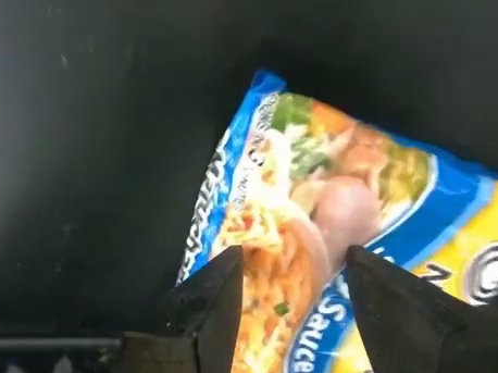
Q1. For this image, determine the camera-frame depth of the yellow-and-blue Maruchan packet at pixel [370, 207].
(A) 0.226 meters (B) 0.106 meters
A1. B

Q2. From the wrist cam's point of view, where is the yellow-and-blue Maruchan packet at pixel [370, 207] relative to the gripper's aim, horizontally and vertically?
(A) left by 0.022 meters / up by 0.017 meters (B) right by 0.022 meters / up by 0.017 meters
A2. B

